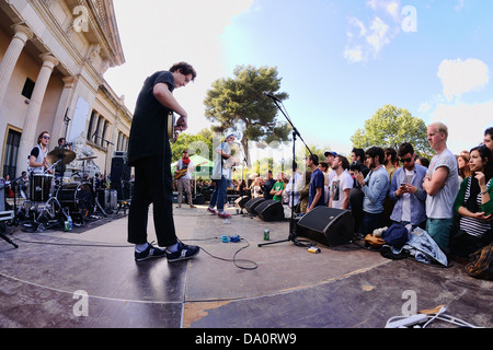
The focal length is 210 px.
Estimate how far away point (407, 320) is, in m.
1.231
